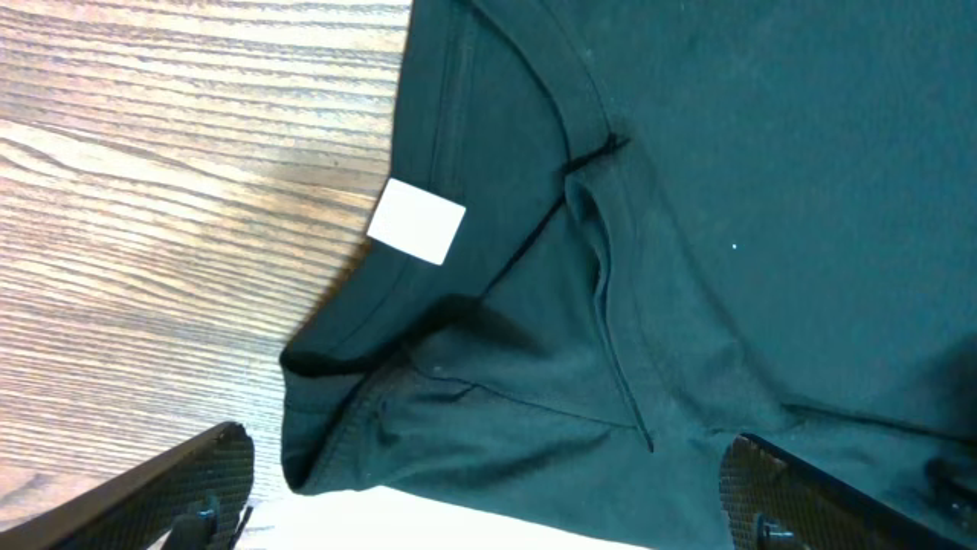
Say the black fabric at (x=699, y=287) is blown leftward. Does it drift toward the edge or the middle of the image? The middle.
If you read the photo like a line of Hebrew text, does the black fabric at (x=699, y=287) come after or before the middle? Before.
